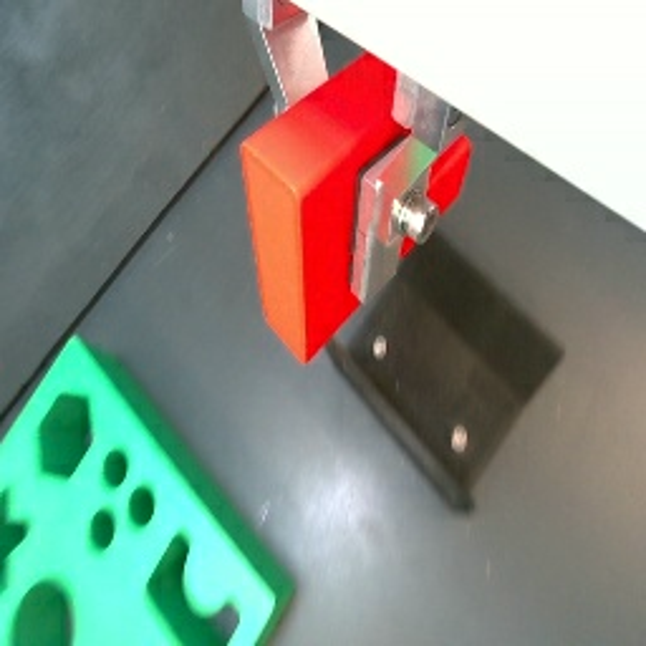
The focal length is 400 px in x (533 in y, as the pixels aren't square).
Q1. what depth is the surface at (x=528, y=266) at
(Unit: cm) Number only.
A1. 30.7

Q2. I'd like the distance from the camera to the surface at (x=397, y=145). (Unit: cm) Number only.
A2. 11.7

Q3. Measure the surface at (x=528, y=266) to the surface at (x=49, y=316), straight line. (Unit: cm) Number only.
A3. 42.4

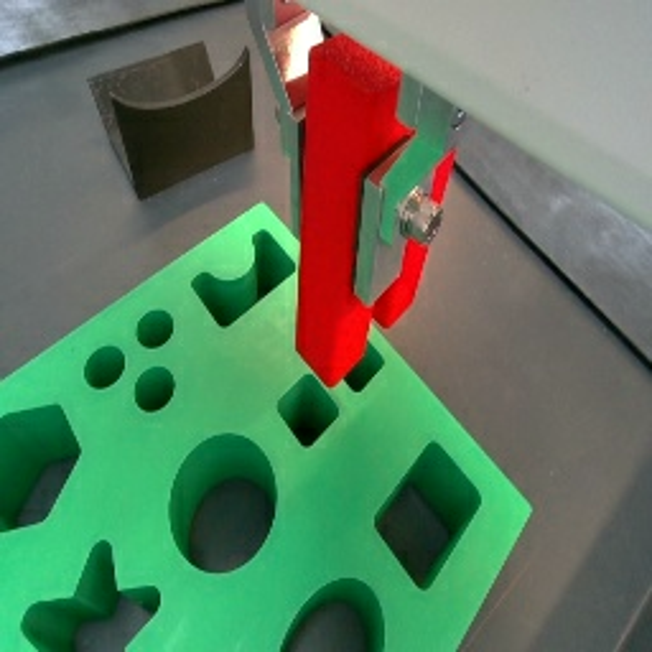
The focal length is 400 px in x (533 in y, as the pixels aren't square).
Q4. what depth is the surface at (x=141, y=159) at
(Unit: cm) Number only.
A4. 33.8

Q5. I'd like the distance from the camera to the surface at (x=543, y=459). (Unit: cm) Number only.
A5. 27.4

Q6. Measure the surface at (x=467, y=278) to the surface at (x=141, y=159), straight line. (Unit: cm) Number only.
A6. 29.1

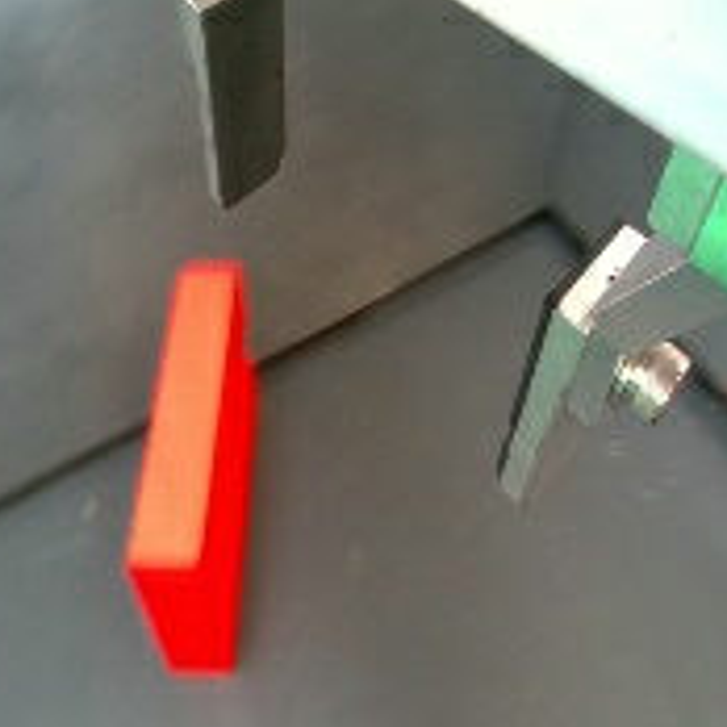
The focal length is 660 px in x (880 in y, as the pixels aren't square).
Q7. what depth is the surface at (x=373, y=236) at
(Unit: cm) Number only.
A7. 33.0

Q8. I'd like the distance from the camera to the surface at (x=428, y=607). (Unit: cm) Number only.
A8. 25.3

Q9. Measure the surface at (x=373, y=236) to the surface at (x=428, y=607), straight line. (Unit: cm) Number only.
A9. 14.3

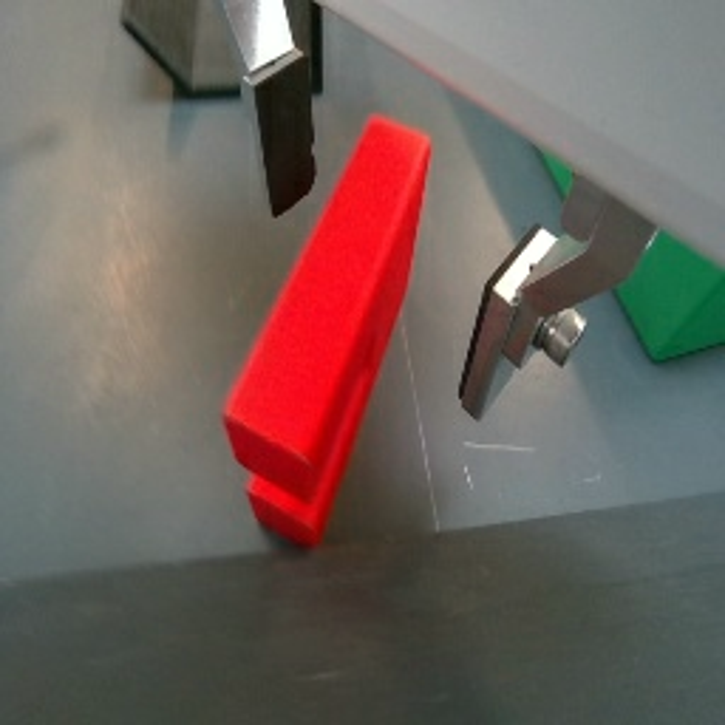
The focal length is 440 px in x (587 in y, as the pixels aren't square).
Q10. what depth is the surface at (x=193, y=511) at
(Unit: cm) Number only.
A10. 16.1

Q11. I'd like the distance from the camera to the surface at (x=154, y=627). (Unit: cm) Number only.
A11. 11.8

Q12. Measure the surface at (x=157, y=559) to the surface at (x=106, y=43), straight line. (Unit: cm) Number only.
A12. 25.7

